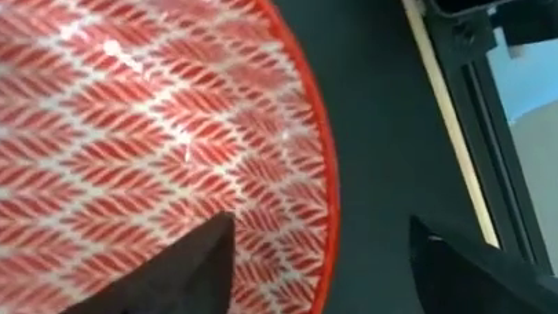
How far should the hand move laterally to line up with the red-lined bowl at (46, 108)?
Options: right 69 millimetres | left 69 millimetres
left 69 millimetres
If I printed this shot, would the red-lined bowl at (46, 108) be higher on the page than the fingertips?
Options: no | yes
yes
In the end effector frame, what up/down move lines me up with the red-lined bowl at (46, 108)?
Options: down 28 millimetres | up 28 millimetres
up 28 millimetres
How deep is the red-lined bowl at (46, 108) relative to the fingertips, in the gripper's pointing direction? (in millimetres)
11 millimetres
